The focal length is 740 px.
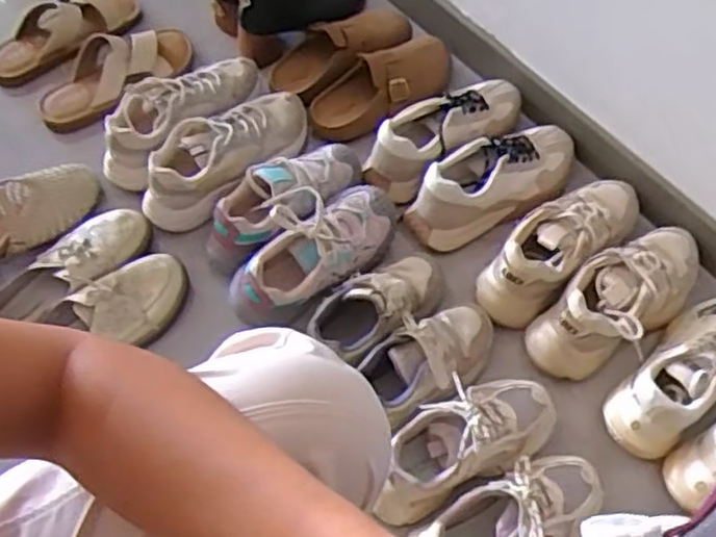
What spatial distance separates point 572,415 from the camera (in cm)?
89.2

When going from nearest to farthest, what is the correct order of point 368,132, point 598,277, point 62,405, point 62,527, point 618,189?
point 62,405
point 62,527
point 598,277
point 618,189
point 368,132

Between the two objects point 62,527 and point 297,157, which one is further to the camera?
point 297,157

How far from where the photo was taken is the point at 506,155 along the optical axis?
930 millimetres

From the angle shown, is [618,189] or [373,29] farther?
[373,29]

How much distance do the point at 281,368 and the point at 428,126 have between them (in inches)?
25.34

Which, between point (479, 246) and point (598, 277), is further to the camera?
point (479, 246)

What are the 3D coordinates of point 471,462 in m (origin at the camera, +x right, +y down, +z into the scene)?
(0.118, 0.201, 0.773)

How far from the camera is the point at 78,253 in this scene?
0.909 metres

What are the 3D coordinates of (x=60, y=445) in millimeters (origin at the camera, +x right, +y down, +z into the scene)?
(-157, 94, 393)

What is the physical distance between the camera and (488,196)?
0.936 m

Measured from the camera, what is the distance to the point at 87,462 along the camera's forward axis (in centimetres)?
39.0

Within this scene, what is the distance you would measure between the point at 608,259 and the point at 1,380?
2.200 ft

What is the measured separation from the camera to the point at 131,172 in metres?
1.005

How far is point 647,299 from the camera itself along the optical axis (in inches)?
32.60

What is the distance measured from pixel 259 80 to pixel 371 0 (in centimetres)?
26.5

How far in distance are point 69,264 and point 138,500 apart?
23.04 inches

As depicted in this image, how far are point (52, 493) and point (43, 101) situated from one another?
806 millimetres

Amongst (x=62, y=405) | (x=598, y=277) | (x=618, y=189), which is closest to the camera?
(x=62, y=405)

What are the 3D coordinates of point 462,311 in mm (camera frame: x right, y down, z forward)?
(124, 51, 883)

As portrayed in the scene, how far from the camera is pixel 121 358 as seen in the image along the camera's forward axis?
396mm

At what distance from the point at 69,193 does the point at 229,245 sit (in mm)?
248

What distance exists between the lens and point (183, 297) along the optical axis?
3.167 ft
